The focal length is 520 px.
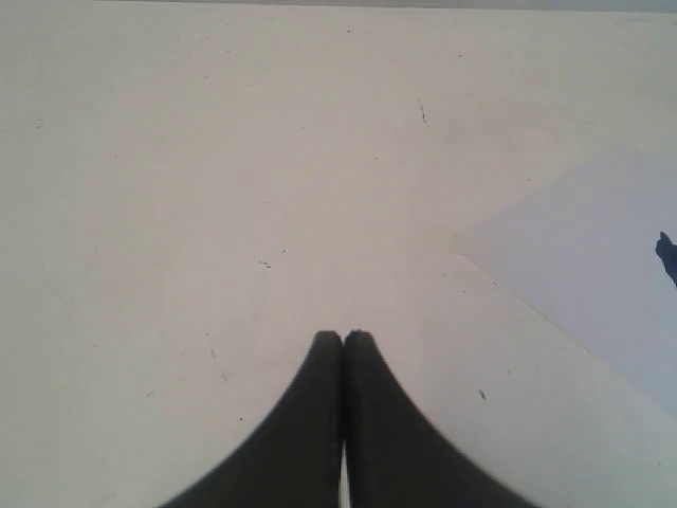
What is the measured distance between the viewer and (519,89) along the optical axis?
492mm

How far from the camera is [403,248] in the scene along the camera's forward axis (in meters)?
0.331

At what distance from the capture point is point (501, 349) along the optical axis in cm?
27.6

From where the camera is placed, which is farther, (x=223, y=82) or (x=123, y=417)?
(x=223, y=82)

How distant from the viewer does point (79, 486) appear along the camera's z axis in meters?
0.221

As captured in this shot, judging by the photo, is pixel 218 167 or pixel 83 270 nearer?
pixel 83 270

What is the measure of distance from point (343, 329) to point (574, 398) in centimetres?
11.9

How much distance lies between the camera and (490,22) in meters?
0.602

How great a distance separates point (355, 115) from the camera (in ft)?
1.469

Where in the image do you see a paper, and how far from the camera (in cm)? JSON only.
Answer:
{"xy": [592, 266], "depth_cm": 32.1}

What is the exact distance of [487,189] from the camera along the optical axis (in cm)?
37.8

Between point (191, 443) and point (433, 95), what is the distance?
0.360m

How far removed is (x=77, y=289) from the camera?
0.297 metres

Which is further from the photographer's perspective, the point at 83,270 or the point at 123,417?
the point at 83,270

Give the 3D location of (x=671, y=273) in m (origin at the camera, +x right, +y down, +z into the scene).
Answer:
(0.203, 0.026, 0.320)

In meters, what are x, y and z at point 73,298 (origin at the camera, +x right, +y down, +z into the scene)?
(-0.147, 0.038, 0.292)

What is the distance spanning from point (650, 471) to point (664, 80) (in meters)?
0.425

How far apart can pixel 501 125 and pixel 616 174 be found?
0.319 feet
